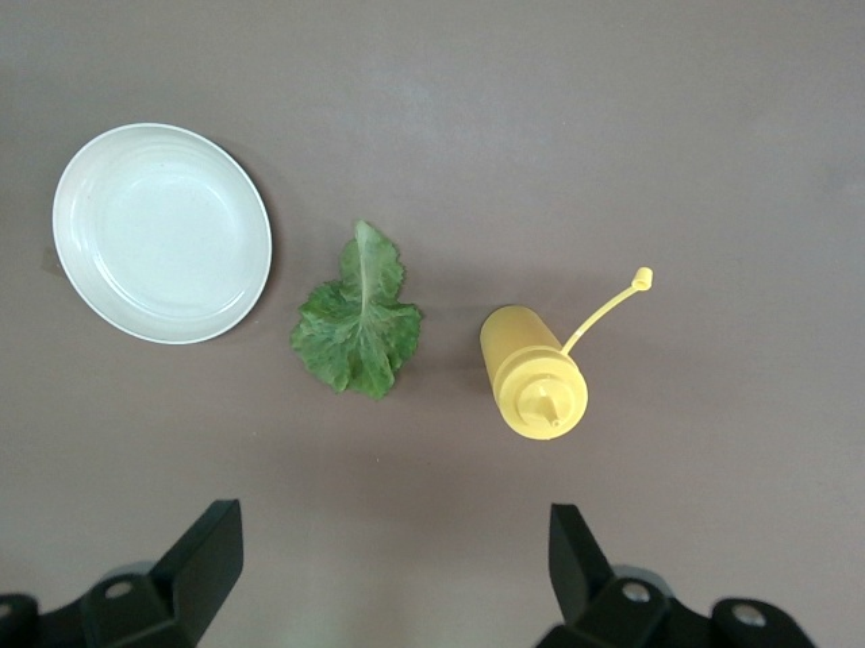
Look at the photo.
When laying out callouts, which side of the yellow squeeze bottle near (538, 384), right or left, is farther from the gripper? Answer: right
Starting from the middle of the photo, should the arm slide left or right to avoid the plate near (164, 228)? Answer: right
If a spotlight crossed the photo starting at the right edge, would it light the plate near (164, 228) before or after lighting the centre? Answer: after
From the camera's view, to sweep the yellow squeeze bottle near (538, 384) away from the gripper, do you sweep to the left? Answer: no
